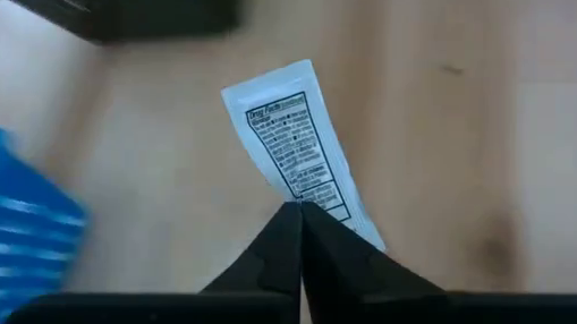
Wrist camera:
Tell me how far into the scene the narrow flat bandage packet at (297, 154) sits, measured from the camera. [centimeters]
Estimated at 11 cm.

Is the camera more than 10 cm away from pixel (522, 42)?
Yes

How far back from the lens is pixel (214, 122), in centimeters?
The depth is 16 cm.

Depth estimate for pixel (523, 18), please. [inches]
The camera is 6 in from pixel (523, 18).

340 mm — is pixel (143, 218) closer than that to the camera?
Yes

